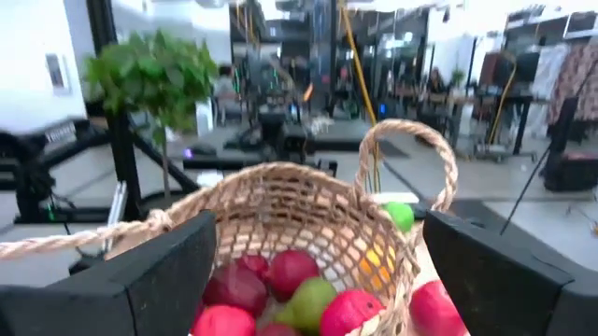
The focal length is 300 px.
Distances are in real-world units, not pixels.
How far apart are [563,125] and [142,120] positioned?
13.702 feet

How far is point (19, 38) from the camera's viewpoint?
4207 millimetres

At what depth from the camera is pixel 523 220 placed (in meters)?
2.48

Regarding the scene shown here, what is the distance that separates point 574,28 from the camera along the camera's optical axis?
11.823ft

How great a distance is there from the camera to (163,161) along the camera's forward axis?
1.986 ft

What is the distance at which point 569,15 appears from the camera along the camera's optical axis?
3603 millimetres

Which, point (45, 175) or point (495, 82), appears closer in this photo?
point (45, 175)

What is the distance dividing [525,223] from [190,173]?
8.758 ft

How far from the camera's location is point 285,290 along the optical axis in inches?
17.51

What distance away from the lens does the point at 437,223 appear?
97mm

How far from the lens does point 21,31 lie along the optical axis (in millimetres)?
4202

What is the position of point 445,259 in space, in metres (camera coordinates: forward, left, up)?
(0.093, -0.046, -0.028)

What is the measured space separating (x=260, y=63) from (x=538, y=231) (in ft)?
10.78

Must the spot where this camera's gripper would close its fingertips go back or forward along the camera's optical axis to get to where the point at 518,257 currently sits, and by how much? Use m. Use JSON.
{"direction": "back", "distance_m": 0.039}

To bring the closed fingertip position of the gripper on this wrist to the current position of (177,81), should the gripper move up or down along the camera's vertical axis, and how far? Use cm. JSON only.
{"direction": "up", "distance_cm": 16.7}

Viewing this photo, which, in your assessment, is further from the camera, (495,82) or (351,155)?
(495,82)

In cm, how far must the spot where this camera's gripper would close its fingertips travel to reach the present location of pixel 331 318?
27.1

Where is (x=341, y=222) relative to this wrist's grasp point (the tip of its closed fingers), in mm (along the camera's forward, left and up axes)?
(342, -55, -59)

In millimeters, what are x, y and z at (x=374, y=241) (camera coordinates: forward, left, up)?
(402, -102, -95)

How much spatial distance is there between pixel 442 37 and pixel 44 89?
243.65 inches

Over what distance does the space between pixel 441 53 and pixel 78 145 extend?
17.102ft

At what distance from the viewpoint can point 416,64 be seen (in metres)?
5.04

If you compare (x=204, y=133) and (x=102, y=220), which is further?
(x=204, y=133)

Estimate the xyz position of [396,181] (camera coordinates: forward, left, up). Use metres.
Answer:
(3.324, -1.090, -0.120)

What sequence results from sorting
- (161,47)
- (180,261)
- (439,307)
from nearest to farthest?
(180,261) → (439,307) → (161,47)

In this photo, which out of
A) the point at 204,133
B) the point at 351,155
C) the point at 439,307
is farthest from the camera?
the point at 204,133

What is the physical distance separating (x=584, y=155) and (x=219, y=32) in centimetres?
502.7
